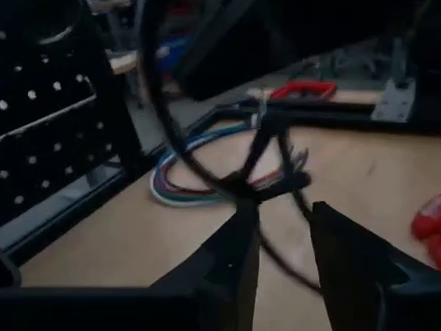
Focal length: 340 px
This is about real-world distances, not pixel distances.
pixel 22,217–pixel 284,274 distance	30.3 cm
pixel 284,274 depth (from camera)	29.0 cm
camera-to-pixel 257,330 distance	25.0 cm
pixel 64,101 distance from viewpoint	41.9 cm
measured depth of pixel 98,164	46.7 cm
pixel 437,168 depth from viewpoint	37.3 cm
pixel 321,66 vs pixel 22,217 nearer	pixel 22,217
